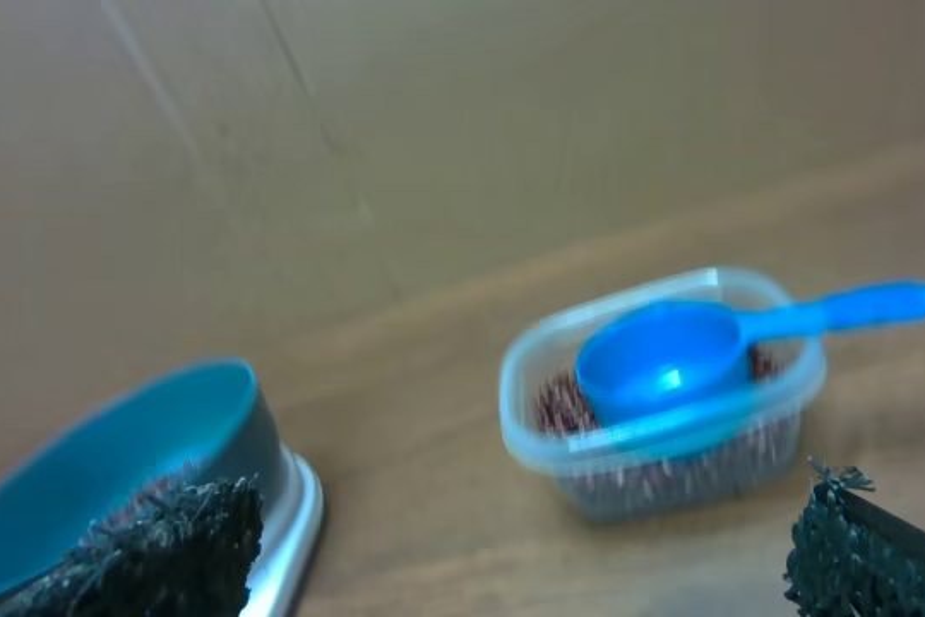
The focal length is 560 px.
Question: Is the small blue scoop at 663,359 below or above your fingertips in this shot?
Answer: The small blue scoop at 663,359 appears above the fingertips in the shot.

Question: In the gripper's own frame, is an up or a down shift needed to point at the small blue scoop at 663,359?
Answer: For pointing at the small blue scoop at 663,359, the required vertical shift in the gripper's frame is down.

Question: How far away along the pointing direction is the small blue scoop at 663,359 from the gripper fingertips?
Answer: In the pointing direction, the distance still to close between the jaws and the small blue scoop at 663,359 is 21.2 centimeters.

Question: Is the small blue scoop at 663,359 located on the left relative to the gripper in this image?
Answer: No

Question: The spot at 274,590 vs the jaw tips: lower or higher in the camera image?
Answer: The spot at 274,590 is lower in the camera image.

